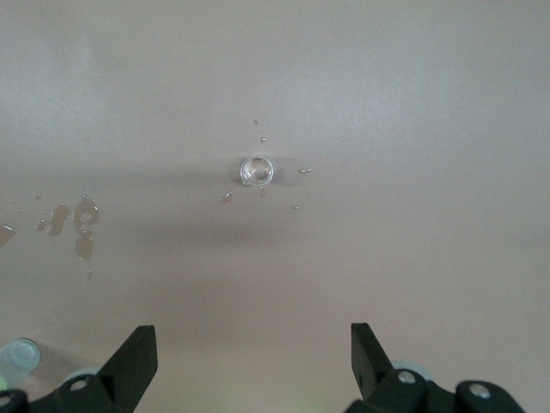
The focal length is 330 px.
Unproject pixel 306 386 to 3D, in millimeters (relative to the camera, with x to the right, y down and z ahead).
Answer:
(59, 358, 662)

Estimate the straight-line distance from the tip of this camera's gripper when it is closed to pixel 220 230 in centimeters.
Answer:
44.7

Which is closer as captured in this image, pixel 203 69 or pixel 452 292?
pixel 203 69

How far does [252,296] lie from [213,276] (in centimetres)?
8.1

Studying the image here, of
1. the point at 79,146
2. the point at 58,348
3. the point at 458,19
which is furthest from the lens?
the point at 58,348

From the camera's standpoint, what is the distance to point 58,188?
1.951 feet

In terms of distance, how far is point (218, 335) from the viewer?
64.5 cm

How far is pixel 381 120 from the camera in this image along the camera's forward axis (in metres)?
0.551

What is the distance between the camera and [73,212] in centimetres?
60.3

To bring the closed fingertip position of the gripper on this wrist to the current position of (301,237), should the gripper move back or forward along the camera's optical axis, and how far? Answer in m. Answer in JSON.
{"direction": "forward", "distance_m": 0.435}

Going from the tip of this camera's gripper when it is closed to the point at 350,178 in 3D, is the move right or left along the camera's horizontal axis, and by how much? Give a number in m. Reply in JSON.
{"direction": "right", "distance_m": 0.137}

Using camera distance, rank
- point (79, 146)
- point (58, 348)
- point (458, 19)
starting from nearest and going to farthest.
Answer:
point (458, 19) → point (79, 146) → point (58, 348)

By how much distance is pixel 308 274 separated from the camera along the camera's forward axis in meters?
0.613

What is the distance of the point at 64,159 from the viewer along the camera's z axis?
583 mm

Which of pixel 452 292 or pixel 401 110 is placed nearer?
pixel 401 110

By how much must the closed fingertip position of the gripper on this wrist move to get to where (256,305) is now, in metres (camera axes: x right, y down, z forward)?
(-0.028, 0.124, 0.465)

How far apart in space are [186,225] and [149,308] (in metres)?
0.184

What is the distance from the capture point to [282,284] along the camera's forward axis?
61.9 cm

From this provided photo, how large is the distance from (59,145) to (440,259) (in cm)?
70.6

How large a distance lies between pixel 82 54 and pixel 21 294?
0.468 m

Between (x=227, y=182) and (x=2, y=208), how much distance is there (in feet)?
1.384

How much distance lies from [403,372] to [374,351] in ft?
0.052

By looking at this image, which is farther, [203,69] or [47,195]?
[47,195]

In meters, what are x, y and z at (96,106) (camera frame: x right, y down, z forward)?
(-0.307, -0.173, 0.562)

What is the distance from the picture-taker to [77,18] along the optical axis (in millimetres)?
533

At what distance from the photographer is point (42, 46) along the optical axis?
1.784ft

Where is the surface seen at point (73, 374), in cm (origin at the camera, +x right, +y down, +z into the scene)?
(-41.6, 34.1, 67.4)
